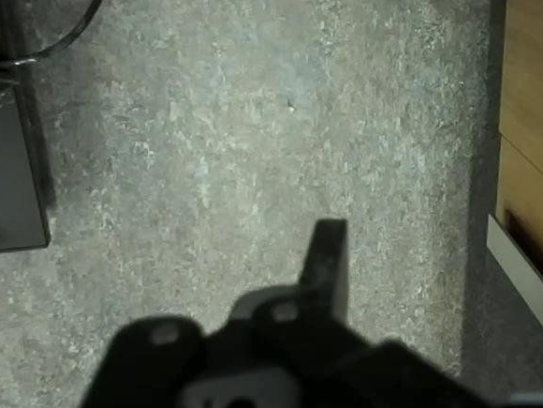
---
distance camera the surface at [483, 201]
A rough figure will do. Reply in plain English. Depth: 96 cm.
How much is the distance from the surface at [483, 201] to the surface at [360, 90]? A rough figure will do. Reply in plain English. roughly 25 cm
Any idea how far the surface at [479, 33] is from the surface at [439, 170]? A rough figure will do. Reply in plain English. It's about 20 cm.
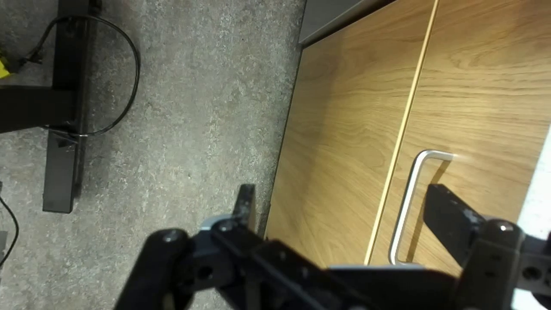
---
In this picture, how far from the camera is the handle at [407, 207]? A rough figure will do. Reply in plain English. Looks like 28 cm.
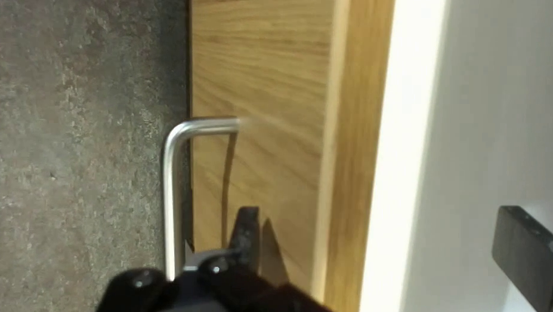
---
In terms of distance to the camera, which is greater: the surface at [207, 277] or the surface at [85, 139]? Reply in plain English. The surface at [85, 139], it's more distant.
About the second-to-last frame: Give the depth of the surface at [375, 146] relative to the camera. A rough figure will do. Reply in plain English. It's 39 cm away.
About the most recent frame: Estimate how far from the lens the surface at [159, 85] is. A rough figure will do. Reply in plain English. 91 cm from the camera.
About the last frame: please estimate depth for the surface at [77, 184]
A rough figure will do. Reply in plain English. Looks like 90 cm.
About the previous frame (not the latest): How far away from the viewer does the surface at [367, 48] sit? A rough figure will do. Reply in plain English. 47 cm or so.
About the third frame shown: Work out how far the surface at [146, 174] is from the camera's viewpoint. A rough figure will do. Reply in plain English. 95 cm from the camera.
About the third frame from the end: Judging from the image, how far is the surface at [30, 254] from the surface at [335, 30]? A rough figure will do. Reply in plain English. Somewhere around 49 cm.
